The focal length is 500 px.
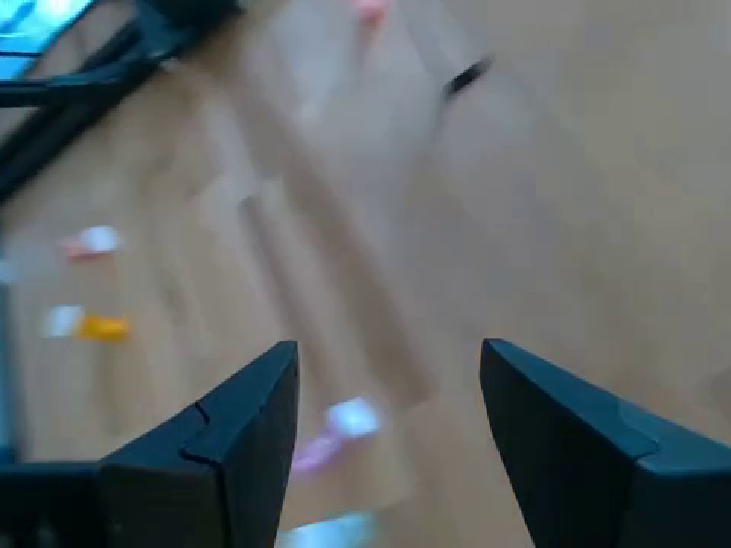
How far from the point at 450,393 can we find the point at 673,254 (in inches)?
6.33

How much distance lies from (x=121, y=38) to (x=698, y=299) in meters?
0.609

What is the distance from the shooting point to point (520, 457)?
0.089 m

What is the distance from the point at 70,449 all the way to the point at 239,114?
35.4 cm

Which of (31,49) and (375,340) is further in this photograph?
(31,49)

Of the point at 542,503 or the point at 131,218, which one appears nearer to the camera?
the point at 542,503

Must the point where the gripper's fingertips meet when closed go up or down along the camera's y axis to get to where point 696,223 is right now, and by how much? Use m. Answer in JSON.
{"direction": "up", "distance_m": 0.049}

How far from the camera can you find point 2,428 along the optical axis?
1.621 ft

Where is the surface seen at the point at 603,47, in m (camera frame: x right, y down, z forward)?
(0.167, -0.158, 0.349)

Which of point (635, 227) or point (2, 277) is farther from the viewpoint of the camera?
point (2, 277)

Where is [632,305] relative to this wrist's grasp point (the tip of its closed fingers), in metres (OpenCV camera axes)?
(0.154, 0.000, 0.193)

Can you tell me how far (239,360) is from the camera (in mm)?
403

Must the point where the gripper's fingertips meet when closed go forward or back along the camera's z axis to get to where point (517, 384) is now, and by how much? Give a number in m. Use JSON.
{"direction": "back", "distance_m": 0.020}

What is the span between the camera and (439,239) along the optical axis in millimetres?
361

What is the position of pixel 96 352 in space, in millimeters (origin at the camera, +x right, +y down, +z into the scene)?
(-261, 76, 469)

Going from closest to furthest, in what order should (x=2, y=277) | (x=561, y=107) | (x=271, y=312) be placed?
(x=561, y=107) → (x=271, y=312) → (x=2, y=277)

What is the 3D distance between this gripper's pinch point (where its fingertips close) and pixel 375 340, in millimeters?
253

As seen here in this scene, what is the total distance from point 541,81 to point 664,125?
0.289 ft

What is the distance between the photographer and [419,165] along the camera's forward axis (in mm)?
383

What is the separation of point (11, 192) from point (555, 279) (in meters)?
0.630

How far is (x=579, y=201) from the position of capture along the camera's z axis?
0.329 meters

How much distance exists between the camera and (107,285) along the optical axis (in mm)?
486

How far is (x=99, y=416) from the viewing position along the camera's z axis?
17.59 inches

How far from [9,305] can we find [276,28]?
42.2cm

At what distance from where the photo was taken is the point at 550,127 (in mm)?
350

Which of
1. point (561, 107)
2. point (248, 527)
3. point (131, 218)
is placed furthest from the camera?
point (131, 218)

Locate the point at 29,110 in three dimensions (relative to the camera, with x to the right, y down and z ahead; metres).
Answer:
(-0.424, -0.206, 0.606)
